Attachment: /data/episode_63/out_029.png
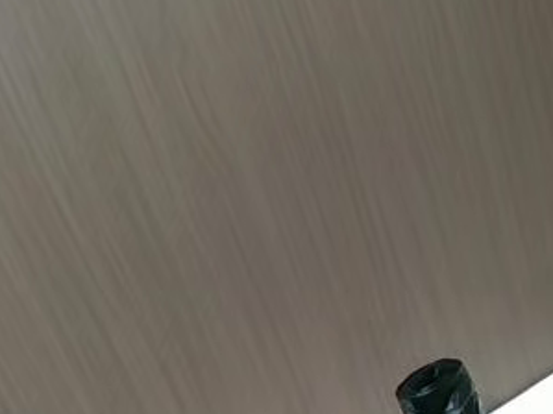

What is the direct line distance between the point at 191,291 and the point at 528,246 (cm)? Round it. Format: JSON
{"value_cm": 31}
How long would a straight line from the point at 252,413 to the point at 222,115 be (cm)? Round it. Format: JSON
{"value_cm": 23}
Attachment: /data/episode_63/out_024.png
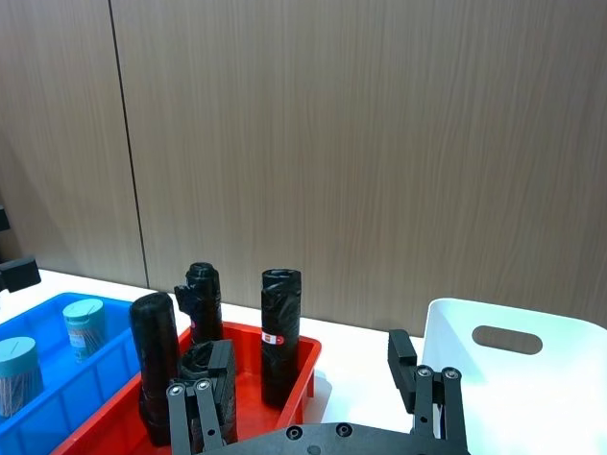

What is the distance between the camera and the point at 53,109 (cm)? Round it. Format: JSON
{"value_cm": 68}
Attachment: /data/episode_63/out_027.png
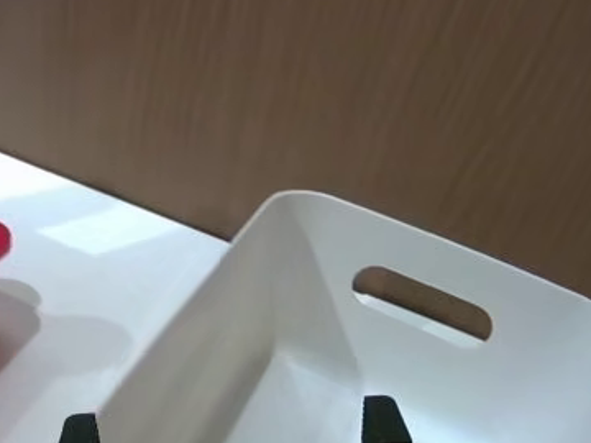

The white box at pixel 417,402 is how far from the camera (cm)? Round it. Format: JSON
{"value_cm": 40}
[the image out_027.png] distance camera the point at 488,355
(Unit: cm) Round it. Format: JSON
{"value_cm": 37}
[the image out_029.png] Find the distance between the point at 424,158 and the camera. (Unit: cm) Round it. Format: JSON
{"value_cm": 60}
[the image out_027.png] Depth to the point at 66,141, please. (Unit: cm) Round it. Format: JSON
{"value_cm": 50}
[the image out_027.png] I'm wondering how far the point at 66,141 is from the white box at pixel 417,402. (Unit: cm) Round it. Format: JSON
{"value_cm": 32}
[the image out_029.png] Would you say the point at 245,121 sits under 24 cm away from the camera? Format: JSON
{"value": false}
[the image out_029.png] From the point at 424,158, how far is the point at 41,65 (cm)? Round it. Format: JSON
{"value_cm": 30}
